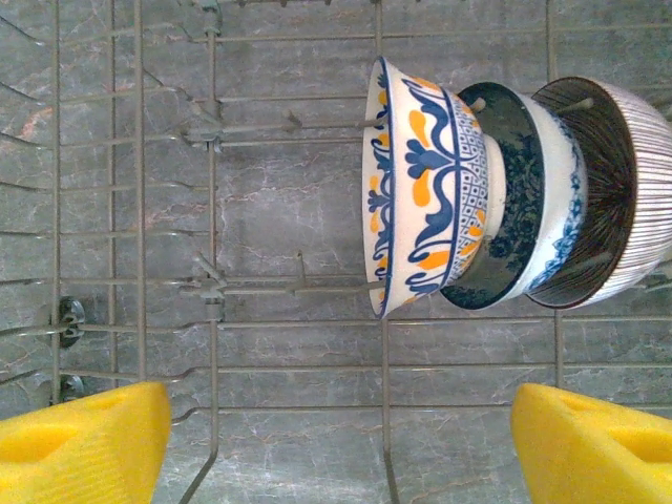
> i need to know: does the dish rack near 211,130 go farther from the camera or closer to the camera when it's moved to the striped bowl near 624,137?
closer
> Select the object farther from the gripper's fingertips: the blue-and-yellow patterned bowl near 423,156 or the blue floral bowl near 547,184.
the blue floral bowl
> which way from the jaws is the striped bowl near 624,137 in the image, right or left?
right
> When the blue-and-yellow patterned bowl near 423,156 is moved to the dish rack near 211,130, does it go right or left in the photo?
left
